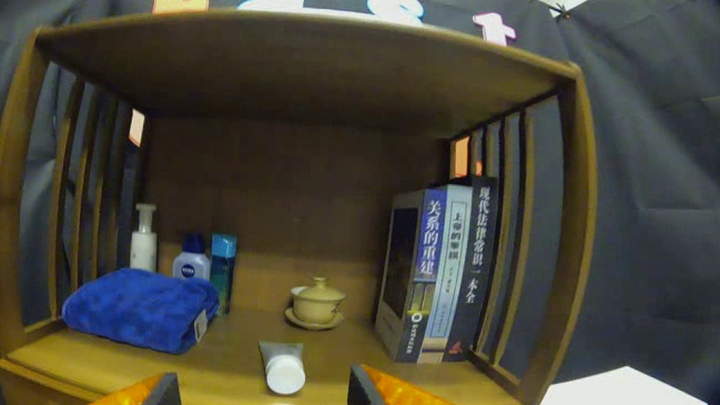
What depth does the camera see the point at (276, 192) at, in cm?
61.0 cm from the camera.

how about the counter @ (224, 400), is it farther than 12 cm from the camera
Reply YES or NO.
YES

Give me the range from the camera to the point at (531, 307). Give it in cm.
Maybe 108.4 cm.

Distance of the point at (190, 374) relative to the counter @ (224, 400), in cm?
That's roughly 6.1 cm.

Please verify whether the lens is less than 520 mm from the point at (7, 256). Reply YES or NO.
YES

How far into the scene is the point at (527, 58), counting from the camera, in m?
Roughly 0.316 m.

